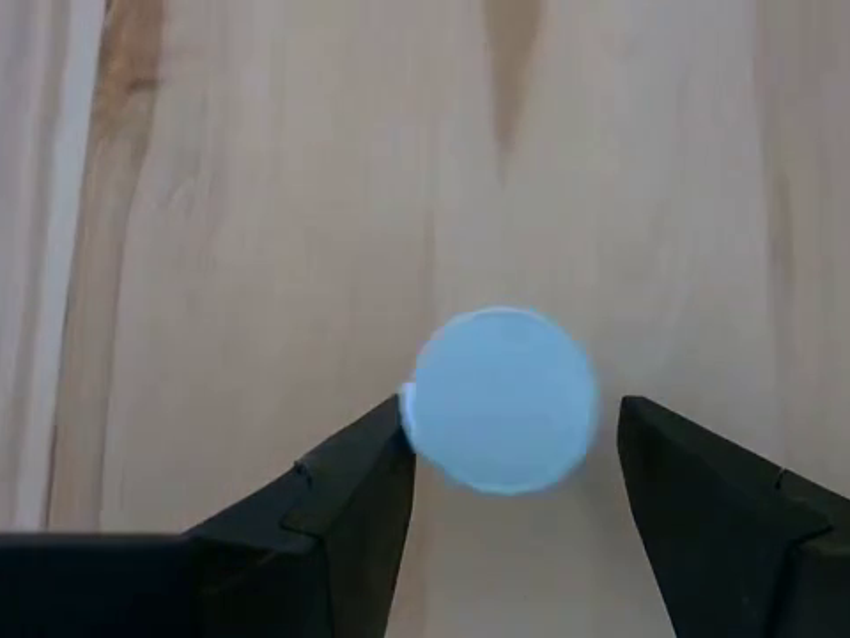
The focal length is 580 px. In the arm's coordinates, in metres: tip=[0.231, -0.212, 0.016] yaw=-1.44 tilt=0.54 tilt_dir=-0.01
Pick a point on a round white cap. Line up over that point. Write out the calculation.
Round white cap: at (500, 399)
Going straight down, the gripper lands at: (529, 424)
Error right in the image ≈ -0.010 m
Error up in the image ≈ 0.002 m
Image right, in the arm's axes = (cos(yaw), sin(yaw)) = (cos(-1.44), sin(-1.44)) = (0.130, -0.991)
Image up, in the arm's axes = (-sin(yaw), cos(yaw)) = (0.991, 0.130)
Move = error right · image right + error up · image up = -0.010 · (0.130, -0.991) + 0.002 · (0.991, 0.130) = (0.001, 0.010) m
New position = tip + move = (0.231, -0.212) + (0.001, 0.010) = (0.232, -0.202) m
Length of the move = √(0.001² + 0.010²) = 0.010 m
Lined up before moving (within 0.02 m)? 0.010 < 0.02, so yes
